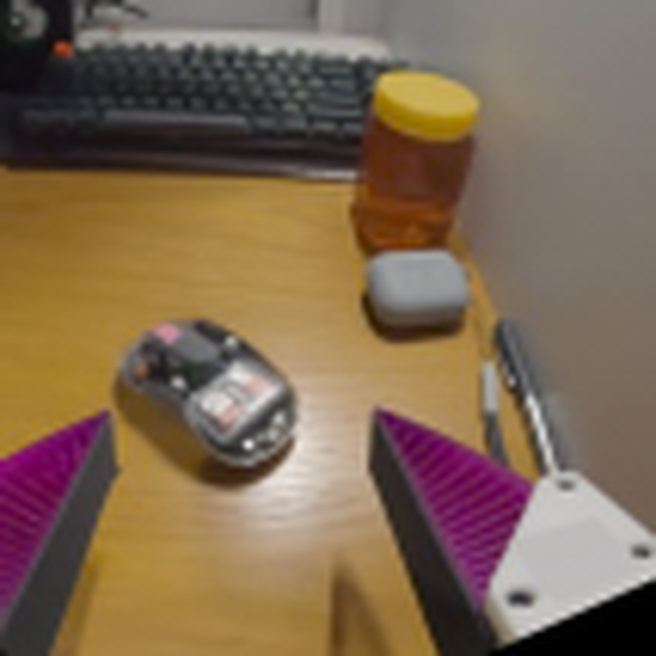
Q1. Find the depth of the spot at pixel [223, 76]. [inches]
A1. 16.8

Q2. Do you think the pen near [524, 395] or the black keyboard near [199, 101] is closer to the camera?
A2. pen

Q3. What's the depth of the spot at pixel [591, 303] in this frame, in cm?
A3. 26.1

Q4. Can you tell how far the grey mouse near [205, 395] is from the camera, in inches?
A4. 10.0

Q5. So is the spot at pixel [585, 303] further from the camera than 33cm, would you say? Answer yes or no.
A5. no

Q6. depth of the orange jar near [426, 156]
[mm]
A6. 337

